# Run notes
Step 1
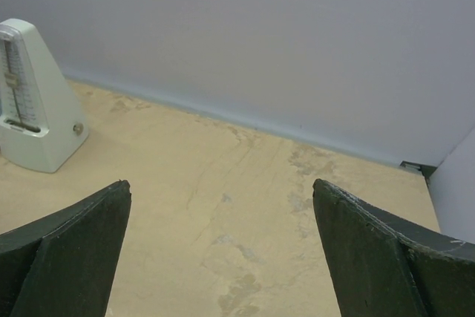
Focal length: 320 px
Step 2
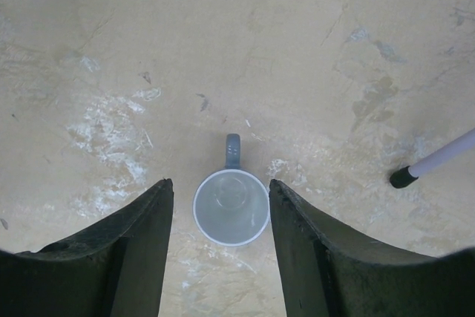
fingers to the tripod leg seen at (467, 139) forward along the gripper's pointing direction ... 13cm.
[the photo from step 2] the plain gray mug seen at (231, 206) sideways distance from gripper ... 1cm to the right.
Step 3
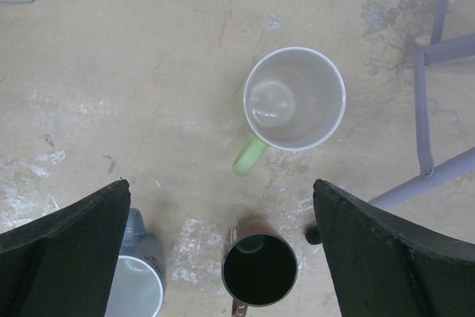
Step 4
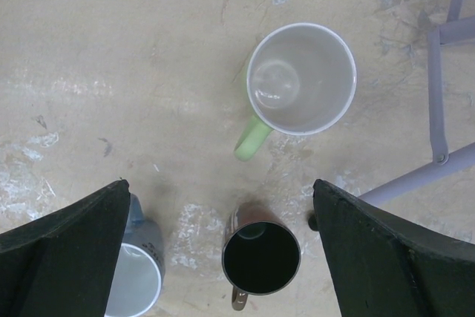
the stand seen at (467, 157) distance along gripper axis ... 6cm.
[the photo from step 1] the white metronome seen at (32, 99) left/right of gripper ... Left.
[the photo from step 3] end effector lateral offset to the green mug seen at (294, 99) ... 8cm to the right.
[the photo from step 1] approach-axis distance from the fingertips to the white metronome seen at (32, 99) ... 26cm.
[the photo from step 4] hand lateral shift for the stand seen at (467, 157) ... 17cm to the right.
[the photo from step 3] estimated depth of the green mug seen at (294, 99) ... 34cm.
